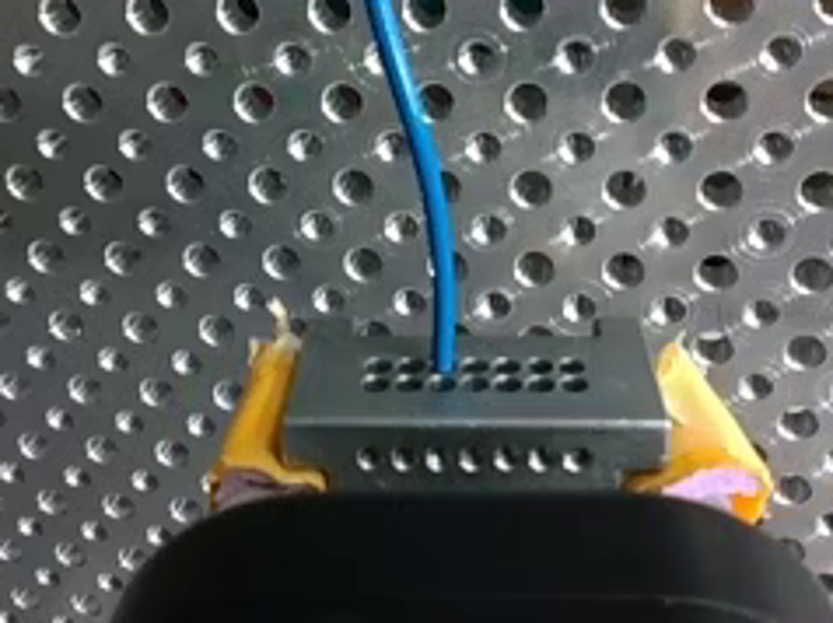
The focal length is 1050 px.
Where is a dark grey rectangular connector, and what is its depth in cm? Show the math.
Pixel: (544, 418)
Edges: (288, 404), (663, 404)
Size in the image = 663 − 288 = 375 px
Physical size ≈ 4.3 cm
Distance = focal length × physical size ÷ size in the image = 1050 × 4.3 ÷ 375 = 12.0 cm
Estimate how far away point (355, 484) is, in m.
0.12
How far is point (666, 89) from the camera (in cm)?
21.4
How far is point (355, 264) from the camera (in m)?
0.25
